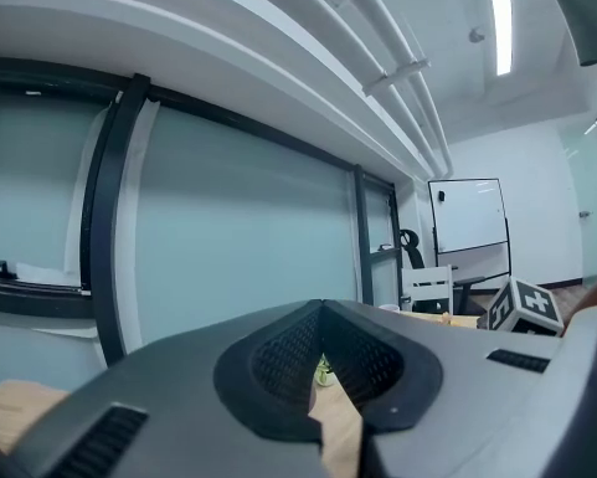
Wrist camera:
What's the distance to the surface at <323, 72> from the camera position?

Estimated at 0.76 m.

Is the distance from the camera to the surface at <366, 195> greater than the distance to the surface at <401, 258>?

no

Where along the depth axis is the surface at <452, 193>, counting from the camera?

I'd say 1.76 m.

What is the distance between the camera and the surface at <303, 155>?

It's roughly 1.24 m from the lens.

